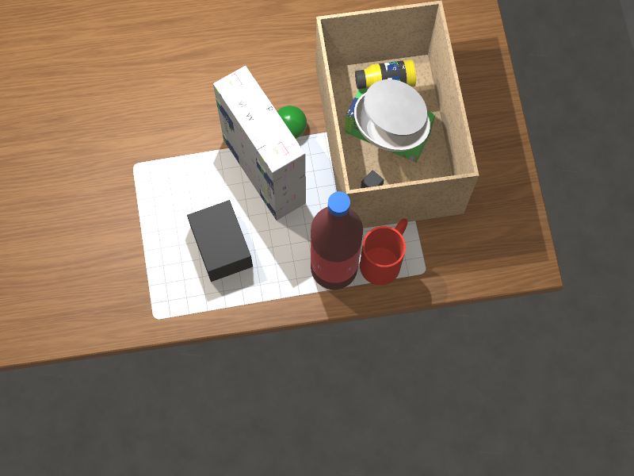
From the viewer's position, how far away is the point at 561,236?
245.5 centimetres

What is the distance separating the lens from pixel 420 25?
1.757 m

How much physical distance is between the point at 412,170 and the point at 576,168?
2.778ft

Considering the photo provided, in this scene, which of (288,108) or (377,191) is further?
(288,108)

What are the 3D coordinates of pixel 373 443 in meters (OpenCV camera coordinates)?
(0.121, 0.438, 2.305)

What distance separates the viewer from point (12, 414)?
7.607 feet

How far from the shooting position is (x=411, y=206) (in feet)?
5.562

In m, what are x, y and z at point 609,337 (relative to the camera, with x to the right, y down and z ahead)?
(0.647, 0.220, 2.381)

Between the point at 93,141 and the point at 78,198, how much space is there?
104 millimetres

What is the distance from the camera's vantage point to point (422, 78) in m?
1.843

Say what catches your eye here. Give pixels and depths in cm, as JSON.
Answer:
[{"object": "ball", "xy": [293, 120], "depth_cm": 176.0}, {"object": "bottle", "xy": [387, 72], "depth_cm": 172.3}]

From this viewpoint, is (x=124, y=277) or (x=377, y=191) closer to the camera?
(x=377, y=191)

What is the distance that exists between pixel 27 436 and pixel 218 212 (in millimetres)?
887

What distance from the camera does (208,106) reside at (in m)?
1.828

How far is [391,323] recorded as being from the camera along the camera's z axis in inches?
94.02

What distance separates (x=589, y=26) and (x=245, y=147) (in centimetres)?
129.9

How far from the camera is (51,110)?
1823 millimetres

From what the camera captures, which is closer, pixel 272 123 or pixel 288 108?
pixel 272 123
